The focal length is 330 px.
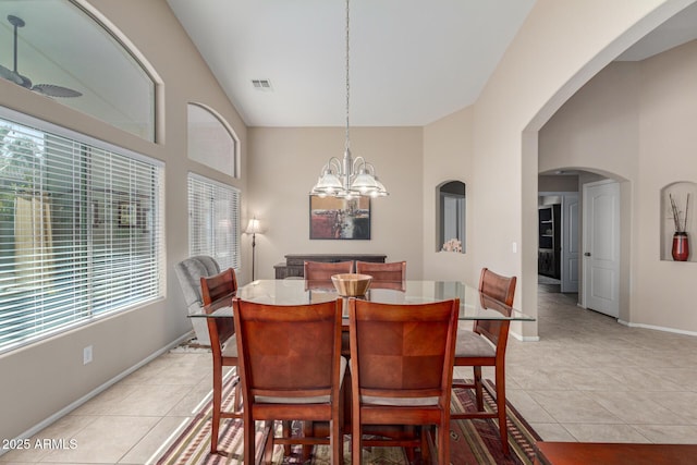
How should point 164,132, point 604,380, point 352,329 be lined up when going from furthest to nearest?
point 164,132
point 604,380
point 352,329

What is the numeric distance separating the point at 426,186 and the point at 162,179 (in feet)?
14.1

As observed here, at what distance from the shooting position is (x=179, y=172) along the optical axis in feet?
12.2

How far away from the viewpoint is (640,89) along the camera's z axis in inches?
172

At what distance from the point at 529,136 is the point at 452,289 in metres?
2.36

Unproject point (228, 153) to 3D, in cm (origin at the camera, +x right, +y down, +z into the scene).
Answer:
(-202, -134, 550)

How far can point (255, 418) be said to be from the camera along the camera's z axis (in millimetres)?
1454

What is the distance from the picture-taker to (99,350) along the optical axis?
2549 millimetres

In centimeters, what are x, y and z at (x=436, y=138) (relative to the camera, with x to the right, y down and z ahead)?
(159, -169, 592)

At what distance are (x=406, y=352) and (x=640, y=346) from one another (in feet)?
12.7

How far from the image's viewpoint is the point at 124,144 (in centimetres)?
281

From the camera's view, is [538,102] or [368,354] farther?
[538,102]

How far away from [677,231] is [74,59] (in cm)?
659

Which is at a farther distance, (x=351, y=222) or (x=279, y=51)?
(x=351, y=222)

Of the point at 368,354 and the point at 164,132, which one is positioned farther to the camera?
the point at 164,132

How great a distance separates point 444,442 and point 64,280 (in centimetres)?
265

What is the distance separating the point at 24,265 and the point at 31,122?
2.91 ft

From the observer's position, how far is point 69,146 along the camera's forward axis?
2.34m

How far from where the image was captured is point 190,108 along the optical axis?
411cm

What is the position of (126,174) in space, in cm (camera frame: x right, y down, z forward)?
(-199, -52, 293)

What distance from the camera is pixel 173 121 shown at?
3580mm

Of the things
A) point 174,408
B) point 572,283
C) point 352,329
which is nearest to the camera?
point 352,329

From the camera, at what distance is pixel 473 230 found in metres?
5.39
